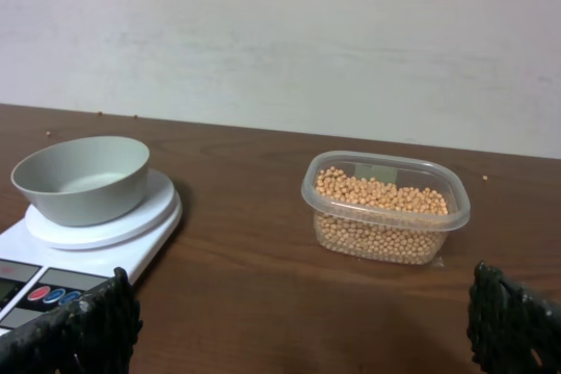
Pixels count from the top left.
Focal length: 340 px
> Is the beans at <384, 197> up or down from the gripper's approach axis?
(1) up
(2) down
(2) down
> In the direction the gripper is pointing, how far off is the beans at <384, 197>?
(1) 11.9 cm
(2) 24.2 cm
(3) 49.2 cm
(2) 24.2 cm
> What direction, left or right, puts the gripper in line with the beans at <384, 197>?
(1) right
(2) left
(1) right
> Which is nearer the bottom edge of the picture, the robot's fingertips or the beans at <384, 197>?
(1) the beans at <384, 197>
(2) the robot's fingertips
(2) the robot's fingertips
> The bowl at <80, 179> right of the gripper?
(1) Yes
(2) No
(2) No
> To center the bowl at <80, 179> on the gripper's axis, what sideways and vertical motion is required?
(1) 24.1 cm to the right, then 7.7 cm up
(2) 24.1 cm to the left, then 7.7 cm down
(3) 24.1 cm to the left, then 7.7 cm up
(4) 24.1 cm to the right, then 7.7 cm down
(2) 24.1 cm to the left, then 7.7 cm down
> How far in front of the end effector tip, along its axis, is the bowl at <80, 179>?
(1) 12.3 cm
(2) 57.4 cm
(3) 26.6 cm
(3) 26.6 cm
